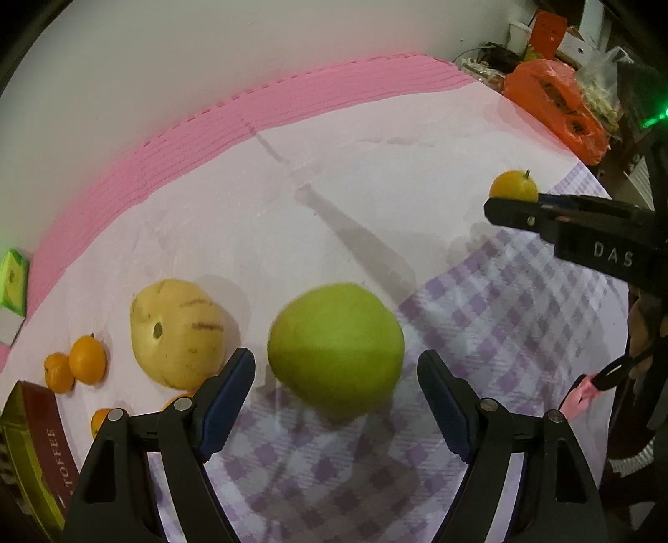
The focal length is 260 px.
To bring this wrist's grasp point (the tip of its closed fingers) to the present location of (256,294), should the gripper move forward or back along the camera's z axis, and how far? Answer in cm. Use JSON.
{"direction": "forward", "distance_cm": 4.0}

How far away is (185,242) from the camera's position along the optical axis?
0.191 metres

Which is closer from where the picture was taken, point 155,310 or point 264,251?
point 155,310

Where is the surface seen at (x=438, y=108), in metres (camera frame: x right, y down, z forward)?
(0.151, -0.255, 0.290)

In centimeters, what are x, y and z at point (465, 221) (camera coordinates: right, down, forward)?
(11.2, -5.3, 19.6)

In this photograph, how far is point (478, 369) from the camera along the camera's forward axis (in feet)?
0.470

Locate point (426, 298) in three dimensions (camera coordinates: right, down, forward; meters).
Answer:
(0.058, 0.009, 0.155)

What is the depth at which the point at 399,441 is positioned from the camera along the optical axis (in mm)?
129

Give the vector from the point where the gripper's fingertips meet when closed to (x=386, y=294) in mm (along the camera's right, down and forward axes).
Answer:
(35, -27, 39)

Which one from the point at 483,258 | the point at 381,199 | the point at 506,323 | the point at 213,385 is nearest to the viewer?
the point at 213,385

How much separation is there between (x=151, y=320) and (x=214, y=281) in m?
0.063

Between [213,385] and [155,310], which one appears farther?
[155,310]

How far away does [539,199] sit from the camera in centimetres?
13.3

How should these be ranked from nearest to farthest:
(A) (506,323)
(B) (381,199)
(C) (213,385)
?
1. (C) (213,385)
2. (A) (506,323)
3. (B) (381,199)

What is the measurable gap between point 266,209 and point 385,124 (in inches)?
7.17

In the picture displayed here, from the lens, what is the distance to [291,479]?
119mm

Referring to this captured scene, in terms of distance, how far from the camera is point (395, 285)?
16.8 cm

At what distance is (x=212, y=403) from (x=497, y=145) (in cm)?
38.6

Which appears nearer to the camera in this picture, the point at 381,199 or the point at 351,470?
the point at 351,470

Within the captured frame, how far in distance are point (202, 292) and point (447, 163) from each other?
25.3 cm

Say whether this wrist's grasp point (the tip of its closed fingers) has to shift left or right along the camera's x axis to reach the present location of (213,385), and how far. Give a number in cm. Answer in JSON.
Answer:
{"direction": "left", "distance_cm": 4.4}

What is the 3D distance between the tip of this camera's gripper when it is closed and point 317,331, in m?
0.027

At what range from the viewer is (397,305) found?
0.166 meters

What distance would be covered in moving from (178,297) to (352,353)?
0.095 m

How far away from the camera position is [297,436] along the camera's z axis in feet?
0.433

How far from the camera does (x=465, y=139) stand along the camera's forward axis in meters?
0.254

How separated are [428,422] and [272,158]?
0.261m
